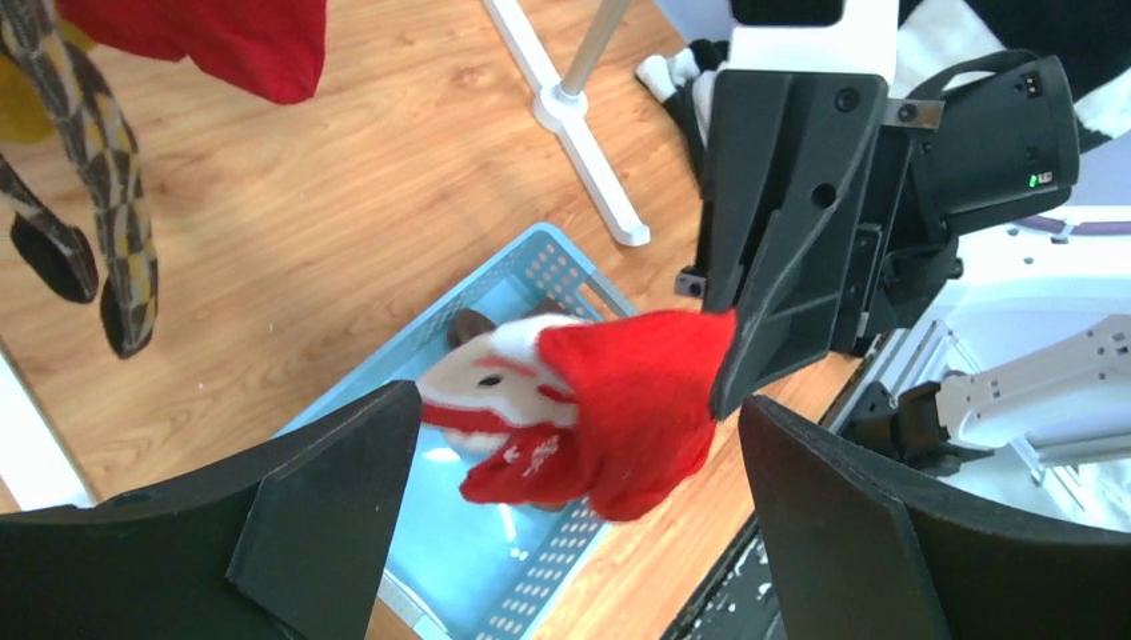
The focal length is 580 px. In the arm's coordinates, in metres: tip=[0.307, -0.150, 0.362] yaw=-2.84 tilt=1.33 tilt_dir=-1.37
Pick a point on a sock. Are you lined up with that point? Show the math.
Sock: pixel (627, 415)
Where the gripper would land if lowered vertically: (572, 397)
Gap right in the picture ~ 0.015 m
Gap up in the picture ~ -0.004 m
Picture right, in the arm's axes = (cos(yaw), sin(yaw)) = (cos(-2.84), sin(-2.84)) = (-0.955, -0.297)
Picture up, in the arm's axes = (-sin(yaw), cos(yaw)) = (0.297, -0.955)
Move = gap right * picture right + gap up * picture up = 0.015 * (-0.955, -0.297) + (-0.004) * (0.297, -0.955) = (-0.016, -0.001) m
Goal = tip + move = (0.307, -0.150) + (-0.016, -0.001) = (0.291, -0.151) m
Distance to move = sqrt((-0.016)**2 + (-0.001)**2) = 0.016 m
Lined up (within 0.02 m)? 0.016 < 0.02, so yes
